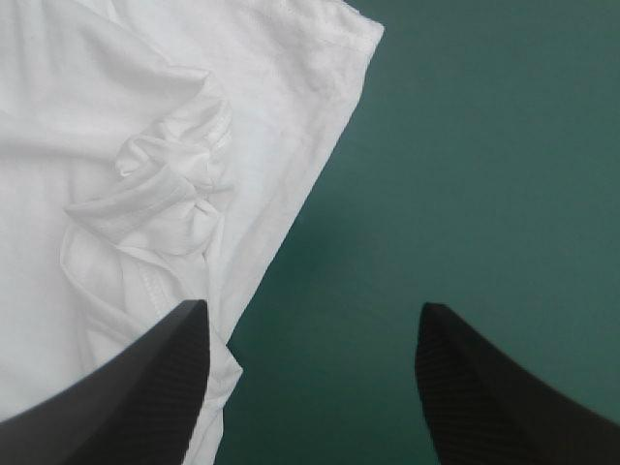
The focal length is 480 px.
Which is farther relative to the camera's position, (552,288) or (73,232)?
(552,288)

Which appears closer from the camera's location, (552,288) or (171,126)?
(171,126)

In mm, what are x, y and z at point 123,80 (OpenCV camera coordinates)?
(-88, -61, 229)

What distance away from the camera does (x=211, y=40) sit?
0.239 metres

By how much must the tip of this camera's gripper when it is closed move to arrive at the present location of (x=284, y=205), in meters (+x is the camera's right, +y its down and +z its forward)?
(-0.014, -0.034, 0.125)

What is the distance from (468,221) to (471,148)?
1.53 inches

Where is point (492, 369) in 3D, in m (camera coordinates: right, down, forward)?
(0.033, 0.029, 0.087)

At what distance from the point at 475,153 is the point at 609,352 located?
13.7 cm

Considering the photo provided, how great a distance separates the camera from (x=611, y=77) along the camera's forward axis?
26.2 cm

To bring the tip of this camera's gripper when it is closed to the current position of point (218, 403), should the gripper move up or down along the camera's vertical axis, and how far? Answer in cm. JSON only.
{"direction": "down", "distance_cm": 6.5}

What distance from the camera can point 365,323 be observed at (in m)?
0.257

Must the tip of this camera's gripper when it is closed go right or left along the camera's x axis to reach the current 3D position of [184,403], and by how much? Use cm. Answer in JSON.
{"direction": "left", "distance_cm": 2.8}

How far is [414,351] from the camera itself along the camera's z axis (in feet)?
0.853

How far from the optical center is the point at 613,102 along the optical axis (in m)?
0.263

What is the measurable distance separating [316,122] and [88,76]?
11.1 cm

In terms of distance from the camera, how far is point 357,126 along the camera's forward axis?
9.84 inches

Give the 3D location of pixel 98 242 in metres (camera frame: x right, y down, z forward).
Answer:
(-0.096, 0.015, 0.219)

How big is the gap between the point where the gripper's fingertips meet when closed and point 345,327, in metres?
0.138

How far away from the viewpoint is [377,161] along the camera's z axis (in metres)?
0.252

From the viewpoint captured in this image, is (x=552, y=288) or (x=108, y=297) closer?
(x=108, y=297)

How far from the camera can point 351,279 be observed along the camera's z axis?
254 millimetres

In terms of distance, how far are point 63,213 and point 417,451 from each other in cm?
22.3

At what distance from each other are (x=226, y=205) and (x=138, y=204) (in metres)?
0.050

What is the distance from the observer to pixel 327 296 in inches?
9.99

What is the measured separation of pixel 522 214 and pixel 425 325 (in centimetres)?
17.4
